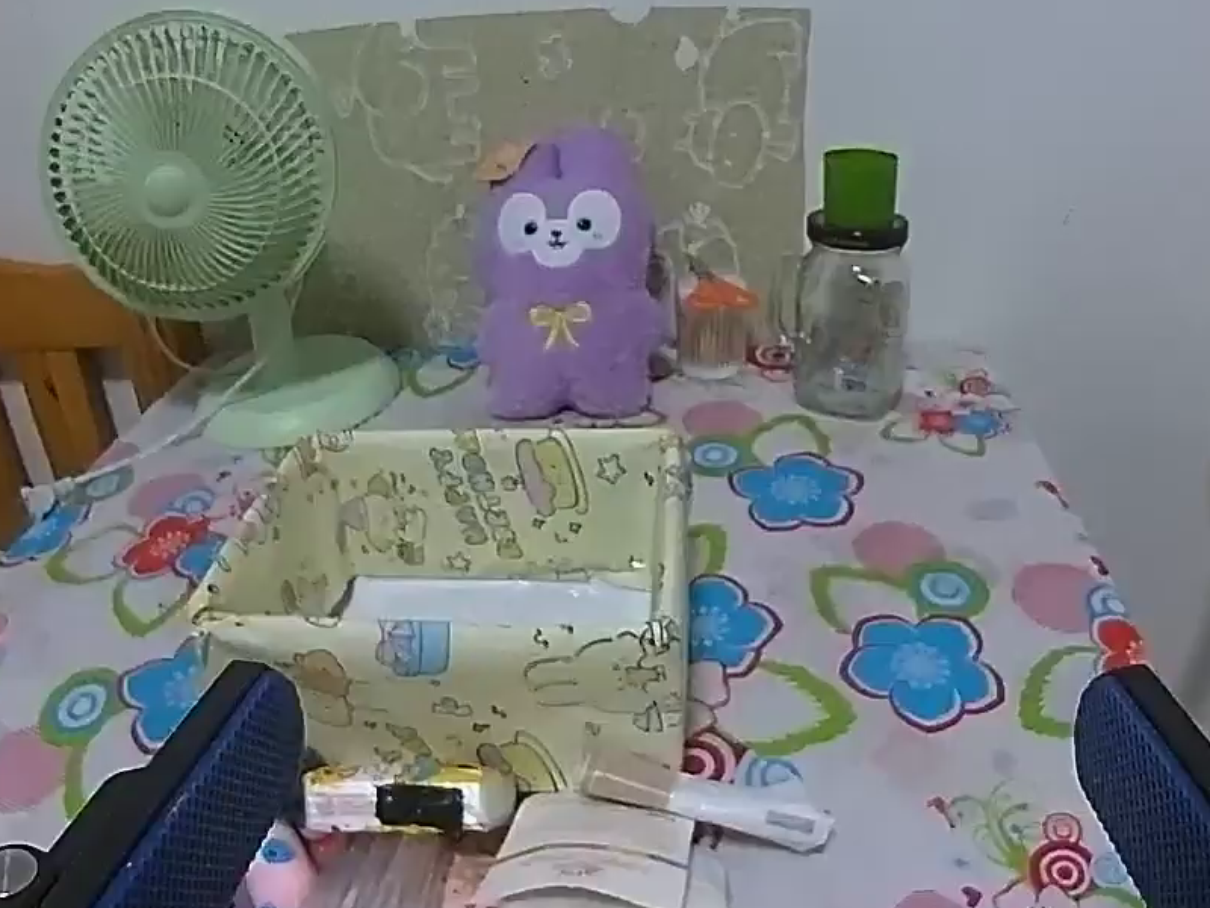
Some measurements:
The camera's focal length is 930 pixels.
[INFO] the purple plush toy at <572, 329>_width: 12.4 centimetres.
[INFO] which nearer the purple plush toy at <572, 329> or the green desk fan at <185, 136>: The green desk fan.
